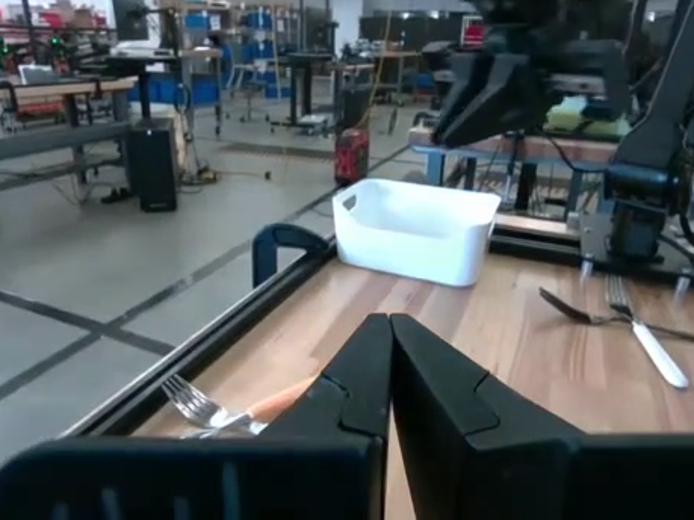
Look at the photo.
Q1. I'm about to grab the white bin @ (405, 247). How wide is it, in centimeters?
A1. 18.4 centimeters.

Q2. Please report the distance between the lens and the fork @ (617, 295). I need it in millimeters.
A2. 572 millimeters.

